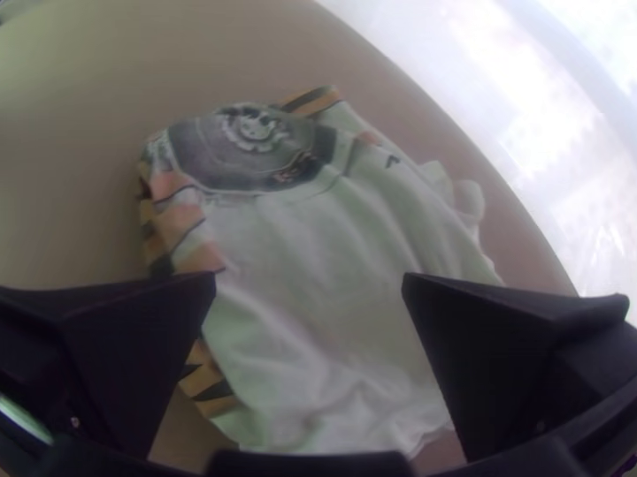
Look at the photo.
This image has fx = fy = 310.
1. Which object, the shirt at x=329, y=238 or pixel x=150, y=112, has more distance to the camera?
A: the shirt at x=329, y=238
B: pixel x=150, y=112
B
2. Estimate how far pixel x=503, y=70 lies from pixel x=351, y=49 in the physical scene.
A: 10.3 centimetres
B: 18.0 centimetres
C: 5.9 centimetres
D: 31.5 centimetres
D
3. If you measured straight from the shirt at x=329, y=238 to pixel x=372, y=337 with a ruler, what would you get?
A: 1.1 centimetres
B: 3.5 centimetres
C: 1.9 centimetres
D: 6.3 centimetres
D
4. i need the depth for pixel x=351, y=49
A: 25.1 centimetres
B: 12.5 centimetres
C: 35.5 centimetres
D: 17.7 centimetres
C
5. Depth order question: does pixel x=274, y=355 come after pixel x=503, y=70 going away from the camera?
A: Yes
B: No
B
6. What is the distance between the camera and pixel x=533, y=26?
A: 32.7 centimetres
B: 65.0 centimetres
A
7. What depth would a depth sensor at the camera report for pixel x=372, y=337?
A: 8.4 centimetres
B: 32.5 centimetres
C: 16.5 centimetres
C
